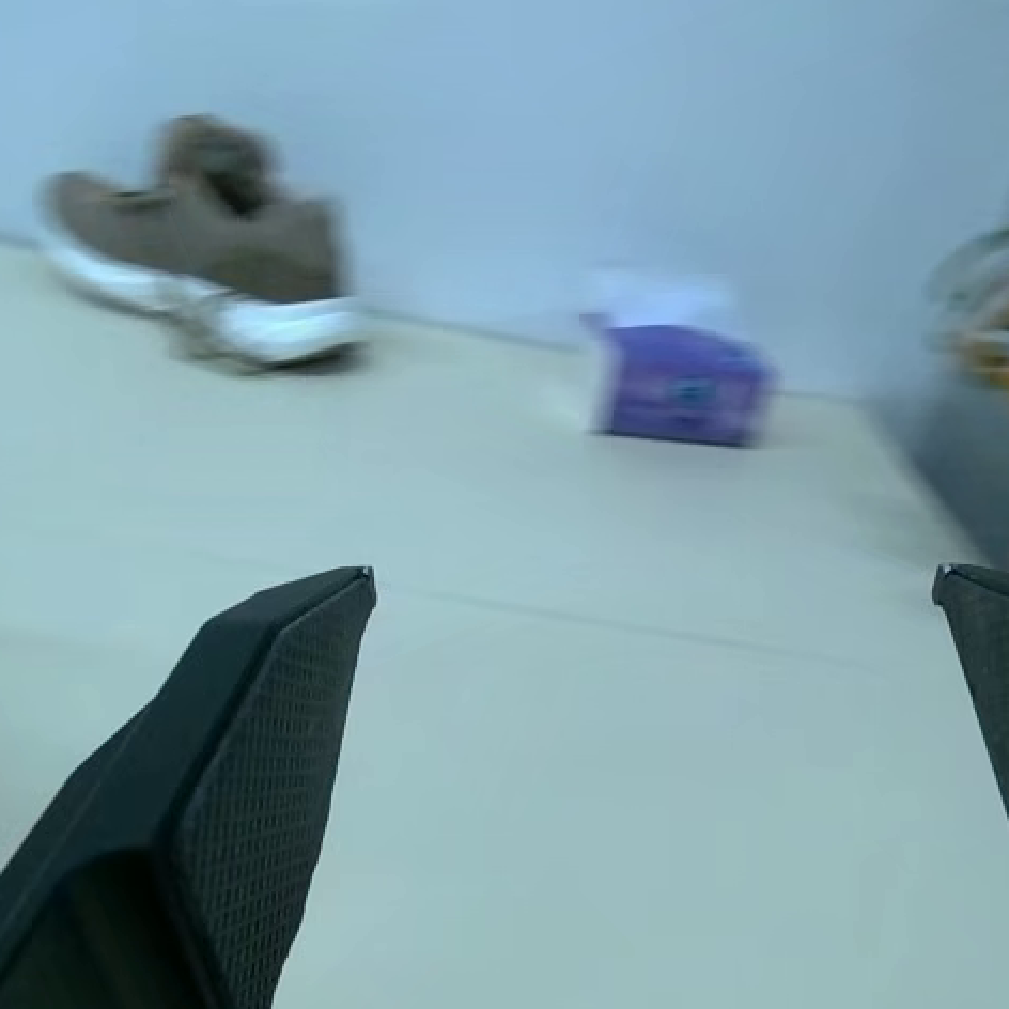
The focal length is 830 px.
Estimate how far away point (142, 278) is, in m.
0.555
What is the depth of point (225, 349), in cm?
54.6
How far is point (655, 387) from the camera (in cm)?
58.7
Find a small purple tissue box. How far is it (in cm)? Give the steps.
Pixel: (676, 383)
Edge pixels: (603, 376), (769, 392)
Size in the image = sqrt((769 - 603)**2 + (392 - 376)**2) = 167 px
Physical size ~ 12.5 cm
Depth = focal length * physical size / size in the image = 830 * 12.5 / 167 = 62.1 cm
